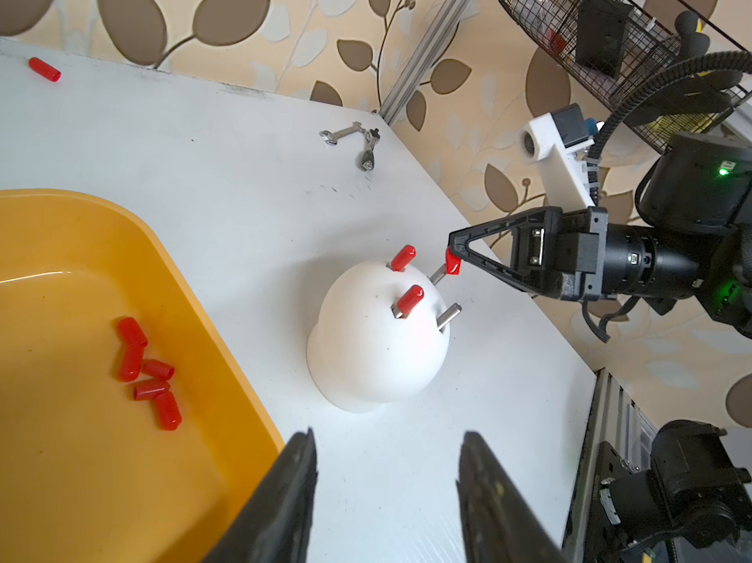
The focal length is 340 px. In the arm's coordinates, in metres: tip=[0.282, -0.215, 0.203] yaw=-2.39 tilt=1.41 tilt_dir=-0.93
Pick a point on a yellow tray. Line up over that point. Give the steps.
Yellow tray: pixel (43, 470)
Spot straight below the gripper: below the image
Error right in the image ≈ -0.100 m
Error up in the image ≈ 0.033 m
Image right, in the arm's axes = (cos(yaw), sin(yaw)) = (cos(-2.39), sin(-2.39)) = (-0.731, -0.683)
Image up, in the arm's axes = (-sin(yaw), cos(yaw)) = (0.683, -0.731)
Move = error right * image right + error up * image up = -0.100 * (-0.731, -0.683) + 0.033 * (0.683, -0.731) = (0.096, 0.044) m
New position = tip + move = (0.282, -0.215) + (0.096, 0.044) = (0.378, -0.171) m
Length of the move = sqrt(0.096^2 + 0.044^2) = 0.106 m
Lined up before the move (within 0.02 m)? 0.106 >= 0.02, so no
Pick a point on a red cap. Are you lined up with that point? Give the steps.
Red cap: pixel (407, 253)
Spot straight below the gripper: below the image
Error right in the image ≈ 0.053 m
Error up in the image ≈ 0.174 m
Image right, in the arm's axes = (cos(yaw), sin(yaw)) = (cos(-2.39), sin(-2.39)) = (-0.731, -0.683)
Image up, in the arm's axes = (-sin(yaw), cos(yaw)) = (0.683, -0.731)
Move = error right * image right + error up * image up = 0.053 * (-0.731, -0.683) + 0.174 * (0.683, -0.731) = (0.080, -0.163) m
New position = tip + move = (0.282, -0.215) + (0.080, -0.163) = (0.362, -0.378) m
Length of the move = sqrt(0.080^2 + (-0.163)^2) = 0.182 m
Lined up (within 0.02 m)? 0.182 >= 0.02, so no
